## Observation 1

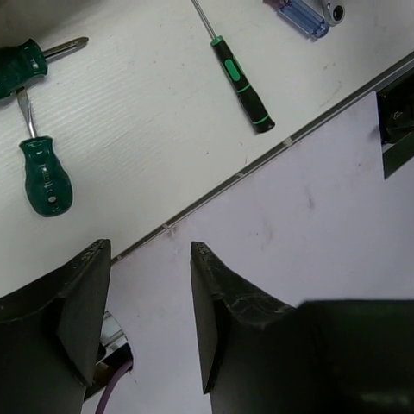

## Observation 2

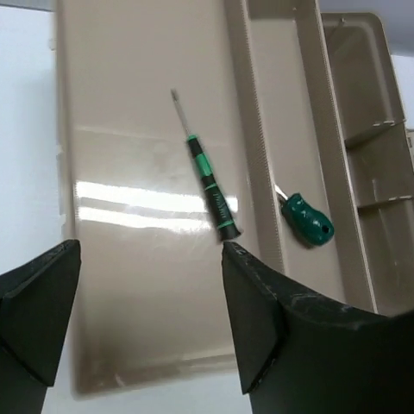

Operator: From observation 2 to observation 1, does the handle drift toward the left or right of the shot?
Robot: Left
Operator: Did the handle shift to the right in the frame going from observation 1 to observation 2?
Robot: Yes
